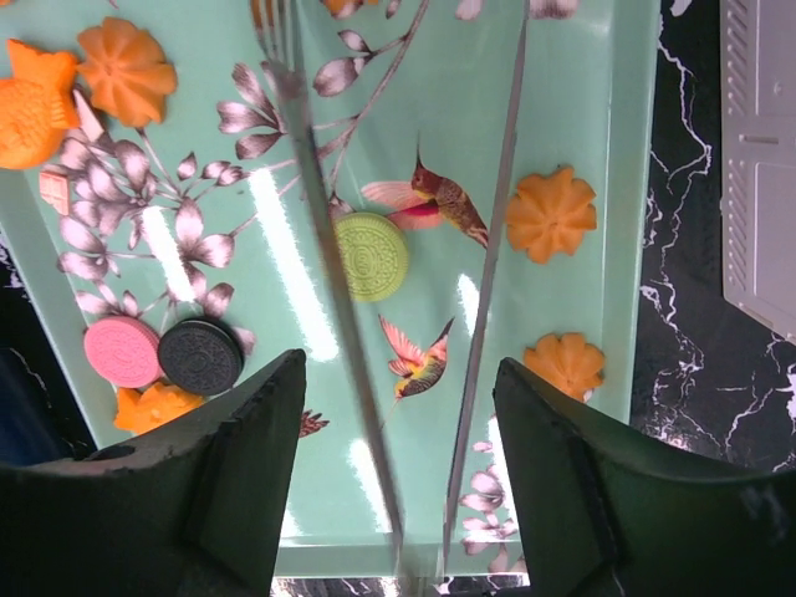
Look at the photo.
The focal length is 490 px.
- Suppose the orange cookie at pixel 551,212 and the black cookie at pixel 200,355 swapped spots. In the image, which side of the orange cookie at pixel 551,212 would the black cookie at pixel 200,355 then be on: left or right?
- right
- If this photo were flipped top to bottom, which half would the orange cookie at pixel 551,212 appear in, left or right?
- right
